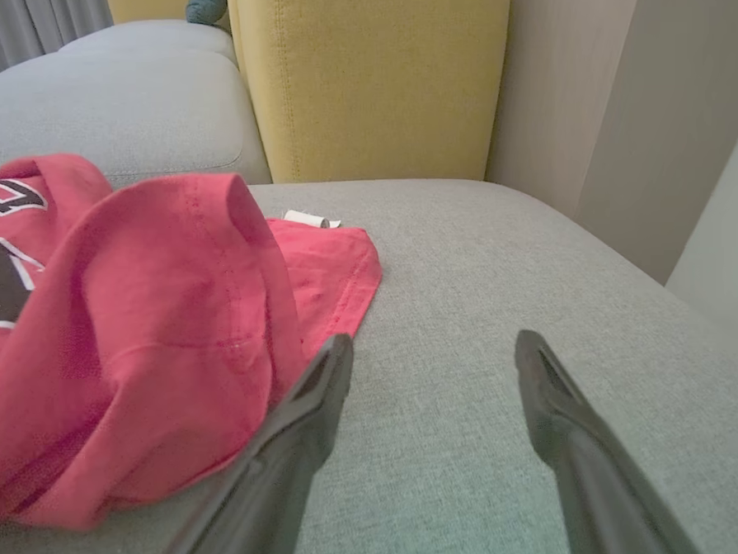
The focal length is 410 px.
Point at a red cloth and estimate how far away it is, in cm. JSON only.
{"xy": [77, 406], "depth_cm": 12.4}
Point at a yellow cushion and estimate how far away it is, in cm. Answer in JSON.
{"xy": [371, 59], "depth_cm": 46.3}
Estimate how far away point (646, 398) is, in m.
0.215
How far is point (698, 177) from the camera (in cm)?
55.5
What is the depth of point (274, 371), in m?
0.164
